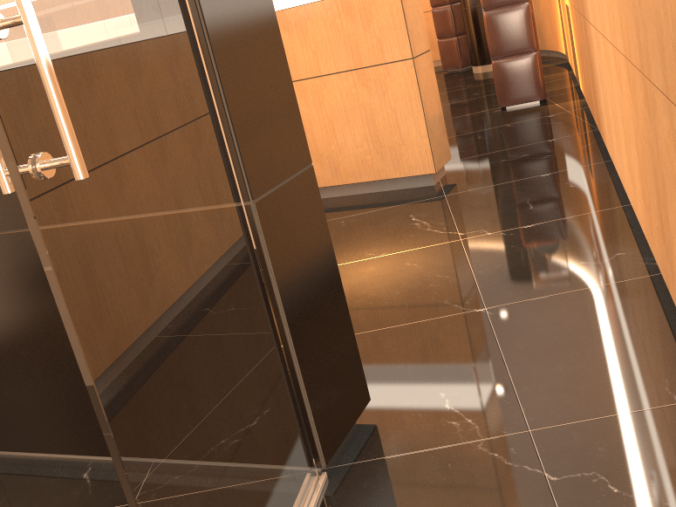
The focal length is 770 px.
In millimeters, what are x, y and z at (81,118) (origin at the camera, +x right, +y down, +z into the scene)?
(-493, -260, 1490)

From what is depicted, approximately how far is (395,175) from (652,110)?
316 cm

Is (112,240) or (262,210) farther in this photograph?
(262,210)

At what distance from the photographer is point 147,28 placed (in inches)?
70.4

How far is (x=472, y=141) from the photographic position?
6757mm

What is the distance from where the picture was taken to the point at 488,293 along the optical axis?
3.56 metres

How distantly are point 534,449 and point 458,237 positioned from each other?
2148 millimetres

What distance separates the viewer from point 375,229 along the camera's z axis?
16.1 ft

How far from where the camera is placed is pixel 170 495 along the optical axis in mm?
1617

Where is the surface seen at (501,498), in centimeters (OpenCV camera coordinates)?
(46, 69, 219)

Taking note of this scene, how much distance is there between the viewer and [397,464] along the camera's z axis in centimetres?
246

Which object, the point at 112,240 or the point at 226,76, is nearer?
the point at 112,240

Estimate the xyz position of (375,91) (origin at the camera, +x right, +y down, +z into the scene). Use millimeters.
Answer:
(268, -1159, 5482)

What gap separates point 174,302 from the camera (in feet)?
5.70

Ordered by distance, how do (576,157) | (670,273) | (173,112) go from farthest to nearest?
(576,157) → (670,273) → (173,112)

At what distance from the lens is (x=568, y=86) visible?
8.30 m

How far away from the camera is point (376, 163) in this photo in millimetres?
5692

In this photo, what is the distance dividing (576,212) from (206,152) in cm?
288

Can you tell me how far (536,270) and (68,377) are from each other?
2141 millimetres

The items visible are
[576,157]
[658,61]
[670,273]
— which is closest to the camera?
[658,61]

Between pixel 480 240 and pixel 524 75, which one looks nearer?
pixel 480 240

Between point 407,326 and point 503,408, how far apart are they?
863 mm

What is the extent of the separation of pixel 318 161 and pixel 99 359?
14.9ft
